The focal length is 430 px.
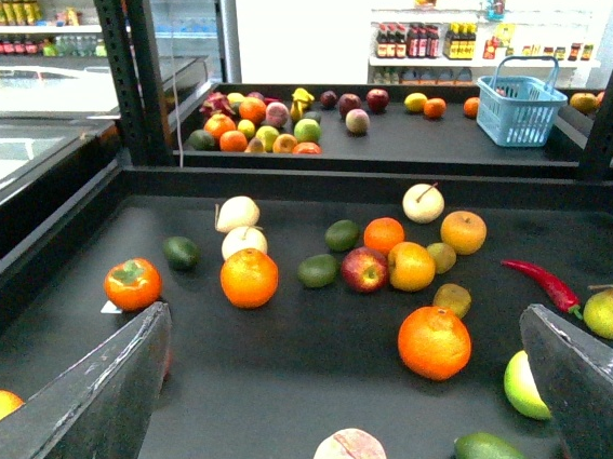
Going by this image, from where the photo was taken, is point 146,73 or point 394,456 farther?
point 146,73

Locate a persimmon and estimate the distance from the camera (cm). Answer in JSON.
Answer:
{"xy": [133, 284], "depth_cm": 70.4}

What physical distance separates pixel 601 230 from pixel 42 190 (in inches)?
47.86

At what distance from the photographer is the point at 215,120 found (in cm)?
139.8

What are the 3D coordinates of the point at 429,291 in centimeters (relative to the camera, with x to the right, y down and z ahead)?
(22.1, 11.0, 77.3)

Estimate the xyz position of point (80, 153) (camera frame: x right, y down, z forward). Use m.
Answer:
(-0.542, -0.182, 1.025)

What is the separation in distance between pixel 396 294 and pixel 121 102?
76.6cm

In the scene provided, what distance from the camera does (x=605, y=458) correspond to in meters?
0.08

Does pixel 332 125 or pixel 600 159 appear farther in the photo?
pixel 332 125

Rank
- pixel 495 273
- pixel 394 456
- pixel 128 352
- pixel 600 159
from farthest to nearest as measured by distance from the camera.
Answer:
1. pixel 600 159
2. pixel 495 273
3. pixel 394 456
4. pixel 128 352

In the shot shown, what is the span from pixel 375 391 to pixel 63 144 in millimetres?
938

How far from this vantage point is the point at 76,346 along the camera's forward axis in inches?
26.56

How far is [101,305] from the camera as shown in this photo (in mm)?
754

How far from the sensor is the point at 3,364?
646mm

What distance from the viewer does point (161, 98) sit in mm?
1034

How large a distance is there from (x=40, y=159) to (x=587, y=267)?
3.877 feet

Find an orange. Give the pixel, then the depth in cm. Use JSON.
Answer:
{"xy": [432, 341], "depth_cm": 58.5}

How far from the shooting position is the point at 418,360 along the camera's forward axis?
59.3cm

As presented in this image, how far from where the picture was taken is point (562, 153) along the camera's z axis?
4.328ft

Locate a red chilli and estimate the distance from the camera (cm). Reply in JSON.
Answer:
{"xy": [557, 292], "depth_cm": 74.2}
